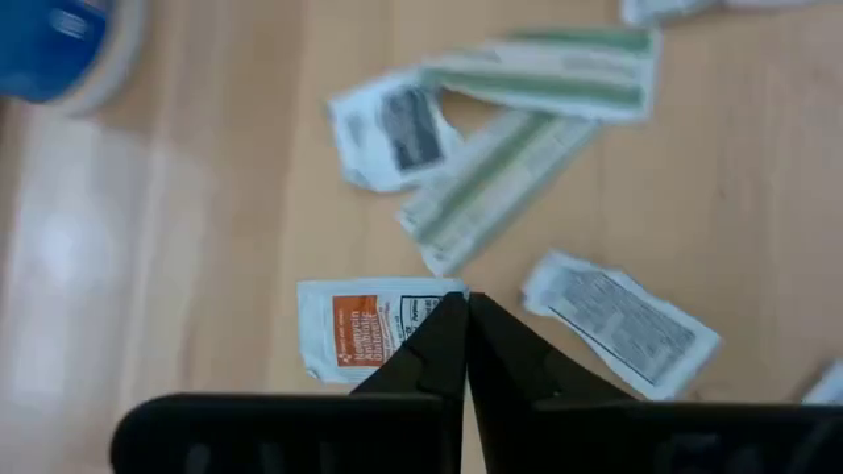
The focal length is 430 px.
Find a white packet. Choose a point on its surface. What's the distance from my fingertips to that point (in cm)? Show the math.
Where the fingertips would meet: at (464, 314), depth ≈ 11.0 cm
White packet: at (653, 344), depth ≈ 14.1 cm
Forward = object depth − fingertip depth = 14.1 − 11.0 = 3.1 cm
Right of the fingertips ≈ 6.6 cm
Down from the fingertips ≈ 1.6 cm
Straight-line distance = √(forward² + right² + down²) = √(3.1² + 6.6² + 1.6²) = 7.5 cm
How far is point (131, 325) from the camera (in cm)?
22.6
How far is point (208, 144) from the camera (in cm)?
22.0
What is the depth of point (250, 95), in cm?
21.3
